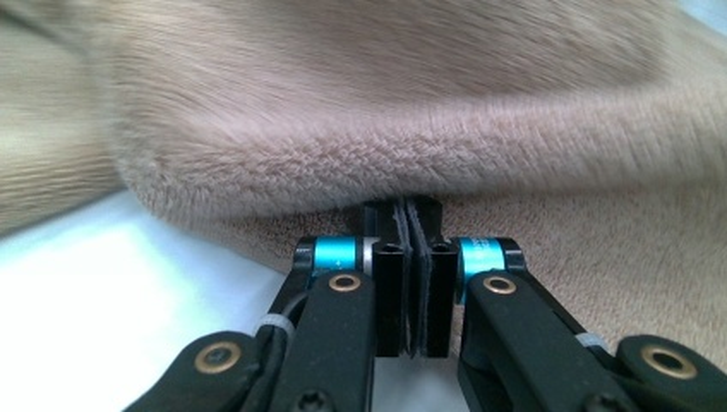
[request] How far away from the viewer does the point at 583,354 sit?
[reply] I'd say 5 cm.
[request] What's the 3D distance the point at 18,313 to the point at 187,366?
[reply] 8 cm or so.
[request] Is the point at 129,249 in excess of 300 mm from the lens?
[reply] no
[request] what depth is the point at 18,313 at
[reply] Depth: 10 cm.
